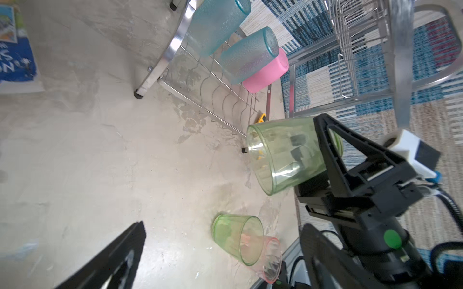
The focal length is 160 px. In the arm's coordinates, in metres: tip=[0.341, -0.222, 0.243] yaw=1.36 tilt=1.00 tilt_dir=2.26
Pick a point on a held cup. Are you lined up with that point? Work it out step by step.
Held cup: at (285, 155)
Going straight down, the gripper lands at: (118, 203)
Error right in the image ≈ 0.100 m
Error up in the image ≈ 0.053 m
Image right, in the arm's axes = (cos(yaw), sin(yaw)) = (cos(1.36), sin(1.36)) = (0.209, 0.978)
Image up, in the arm's axes = (-sin(yaw), cos(yaw)) = (-0.978, 0.209)
Move = error right * image right + error up * image up = 0.100 * (0.209, 0.978) + 0.053 * (-0.978, 0.209) = (-0.031, 0.109) m
Target = tip + move = (0.341, -0.222) + (-0.031, 0.109) = (0.310, -0.113) m
Length of the move = sqrt((-0.031)^2 + 0.109^2) = 0.113 m
Lined up (within 0.02 m)? 0.113 >= 0.02, so no
